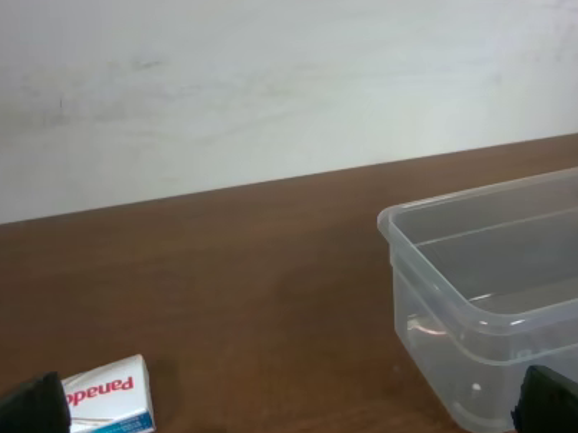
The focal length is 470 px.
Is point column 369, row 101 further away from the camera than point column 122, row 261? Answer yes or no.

yes

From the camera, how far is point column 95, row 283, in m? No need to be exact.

around 0.46 meters

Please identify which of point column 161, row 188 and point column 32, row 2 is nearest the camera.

point column 32, row 2

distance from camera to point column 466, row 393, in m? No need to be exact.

around 0.25 meters

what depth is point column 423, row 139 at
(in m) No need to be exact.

around 0.65 meters

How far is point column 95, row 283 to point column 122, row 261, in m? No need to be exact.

around 0.04 meters

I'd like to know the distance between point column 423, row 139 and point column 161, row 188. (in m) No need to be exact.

around 0.37 meters

